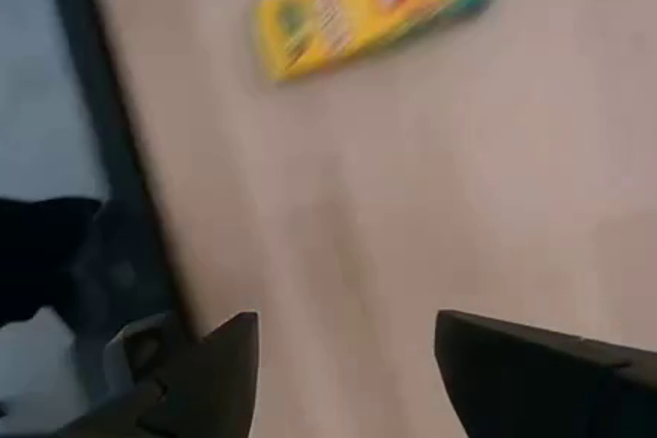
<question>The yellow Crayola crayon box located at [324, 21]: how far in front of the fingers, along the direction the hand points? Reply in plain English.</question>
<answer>Close to 14.0 centimeters.</answer>
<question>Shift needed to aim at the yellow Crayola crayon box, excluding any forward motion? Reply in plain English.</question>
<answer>Go 0.4 centimeters left and 7.5 centimeters up.</answer>
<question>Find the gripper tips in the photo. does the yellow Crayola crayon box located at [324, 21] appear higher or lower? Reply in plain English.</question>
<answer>In the photo, the yellow Crayola crayon box located at [324, 21] appears higher than the gripper tips.</answer>
